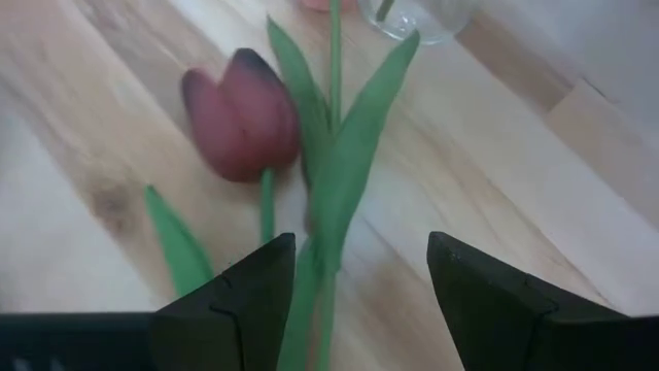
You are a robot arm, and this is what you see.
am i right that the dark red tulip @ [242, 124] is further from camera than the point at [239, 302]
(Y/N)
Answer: Y
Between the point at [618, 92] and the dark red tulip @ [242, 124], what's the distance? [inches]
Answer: 7.4
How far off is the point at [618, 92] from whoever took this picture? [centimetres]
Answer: 17.0
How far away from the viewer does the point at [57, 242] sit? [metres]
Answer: 0.117
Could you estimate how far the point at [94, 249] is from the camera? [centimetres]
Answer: 11.8
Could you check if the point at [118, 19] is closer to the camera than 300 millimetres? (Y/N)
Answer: Y
